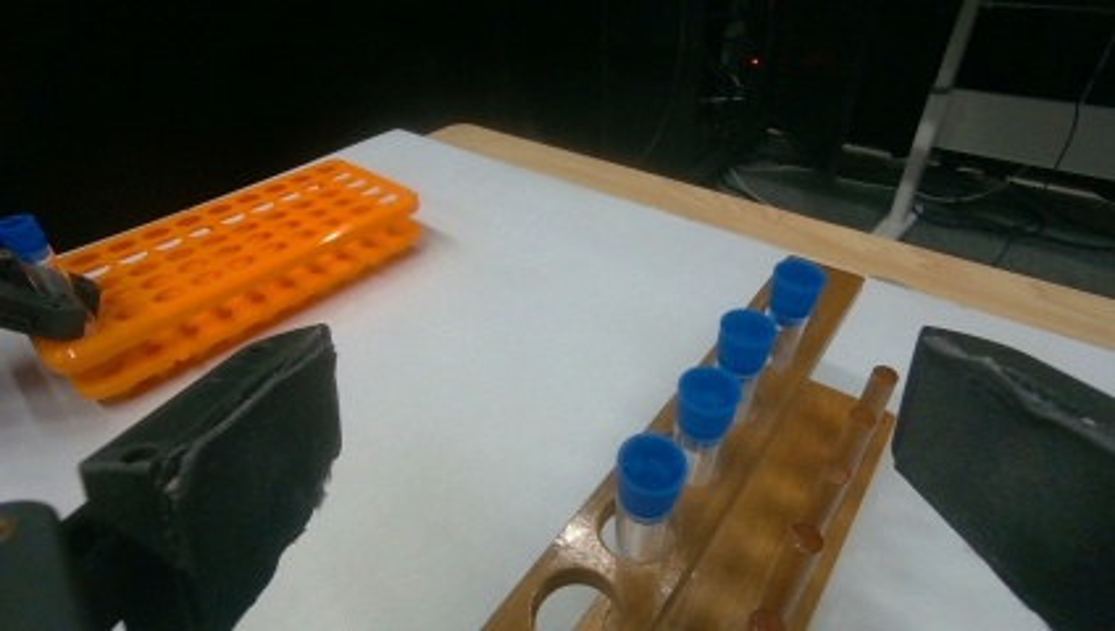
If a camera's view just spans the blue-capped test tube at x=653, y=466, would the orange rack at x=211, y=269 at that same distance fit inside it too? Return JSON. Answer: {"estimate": "no"}
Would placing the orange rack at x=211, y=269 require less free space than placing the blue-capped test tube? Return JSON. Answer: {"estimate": "no"}
